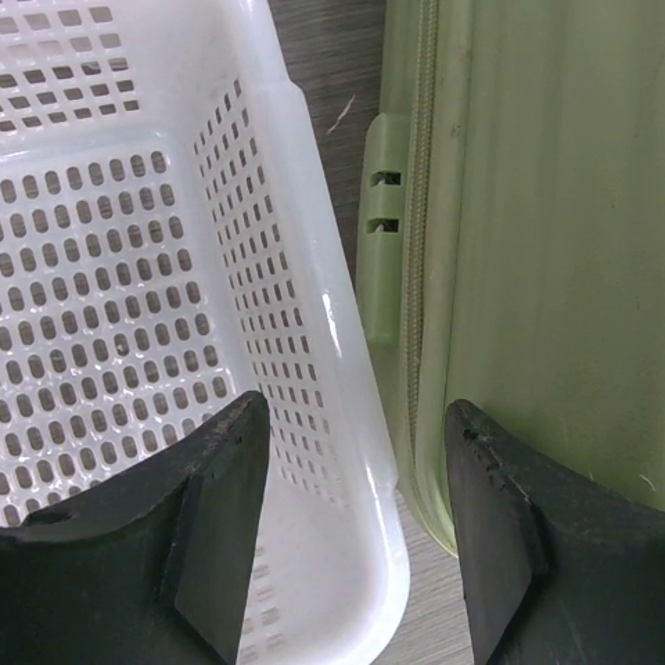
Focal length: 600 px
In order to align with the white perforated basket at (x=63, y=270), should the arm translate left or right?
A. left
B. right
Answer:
A.
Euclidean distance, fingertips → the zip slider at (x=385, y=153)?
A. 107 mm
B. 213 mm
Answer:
A.
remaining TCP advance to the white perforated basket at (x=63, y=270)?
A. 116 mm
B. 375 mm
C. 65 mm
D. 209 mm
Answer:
A.
